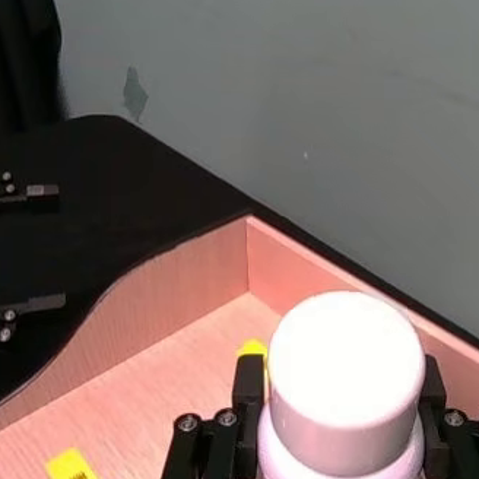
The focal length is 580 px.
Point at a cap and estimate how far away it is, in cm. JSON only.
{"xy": [343, 376], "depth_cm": 12.3}
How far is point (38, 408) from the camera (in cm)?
27.7
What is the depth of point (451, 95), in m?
0.405
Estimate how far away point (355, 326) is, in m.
0.135
